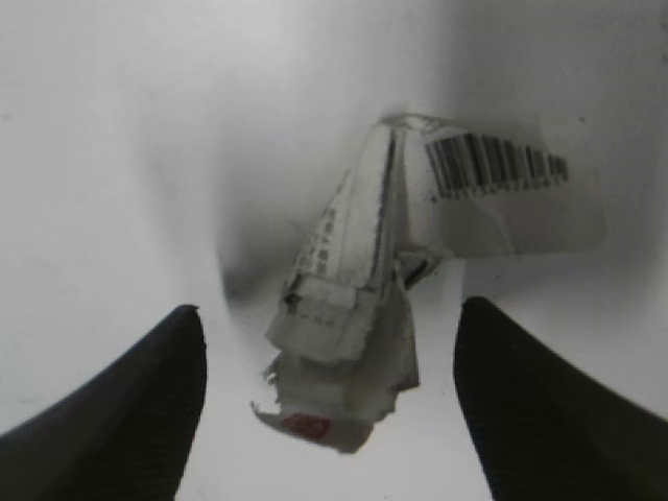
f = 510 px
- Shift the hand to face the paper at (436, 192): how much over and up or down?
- 2.6 centimeters right / 3.1 centimeters up
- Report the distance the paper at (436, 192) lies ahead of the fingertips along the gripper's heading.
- approximately 1.5 centimeters
